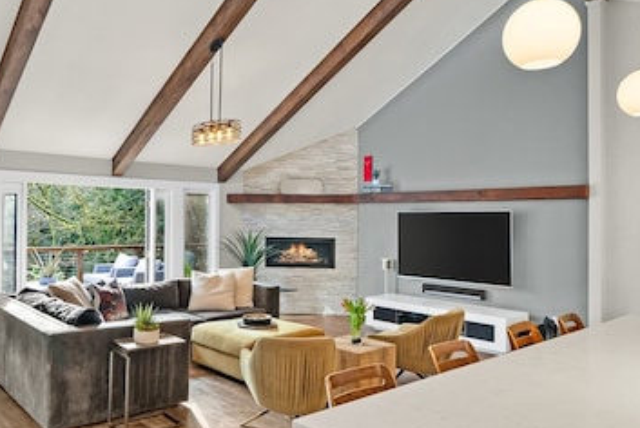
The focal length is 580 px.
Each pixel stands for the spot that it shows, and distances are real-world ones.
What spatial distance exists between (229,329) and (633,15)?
16.2 feet

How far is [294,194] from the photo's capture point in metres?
8.51

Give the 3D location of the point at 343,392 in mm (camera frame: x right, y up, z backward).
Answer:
(86, -729, -2396)

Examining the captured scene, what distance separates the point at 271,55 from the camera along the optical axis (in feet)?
20.1

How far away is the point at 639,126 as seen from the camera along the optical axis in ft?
19.7

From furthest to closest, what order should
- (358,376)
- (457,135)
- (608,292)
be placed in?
(457,135), (608,292), (358,376)

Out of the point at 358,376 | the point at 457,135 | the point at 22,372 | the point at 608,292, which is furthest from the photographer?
the point at 457,135

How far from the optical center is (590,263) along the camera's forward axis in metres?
6.20

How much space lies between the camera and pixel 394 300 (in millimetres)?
7553

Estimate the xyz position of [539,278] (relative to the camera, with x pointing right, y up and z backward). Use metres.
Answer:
(2.37, -0.71, -6.73)

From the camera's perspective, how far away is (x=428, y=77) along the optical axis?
7.72 metres

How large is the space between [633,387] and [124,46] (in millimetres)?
4725

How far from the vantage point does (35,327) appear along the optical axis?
4.06m

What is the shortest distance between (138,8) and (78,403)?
10.7 feet

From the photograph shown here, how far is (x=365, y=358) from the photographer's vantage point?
14.5 feet

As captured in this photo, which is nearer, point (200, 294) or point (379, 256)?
point (200, 294)

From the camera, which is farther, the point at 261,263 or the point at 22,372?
the point at 261,263

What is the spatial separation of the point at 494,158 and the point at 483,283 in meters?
1.47

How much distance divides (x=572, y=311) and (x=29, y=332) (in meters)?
5.34

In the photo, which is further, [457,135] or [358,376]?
[457,135]

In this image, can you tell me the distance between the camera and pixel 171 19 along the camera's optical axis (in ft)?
16.7

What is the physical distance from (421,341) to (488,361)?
2.42 m

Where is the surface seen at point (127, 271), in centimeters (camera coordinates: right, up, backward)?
(-287, -85, -832)
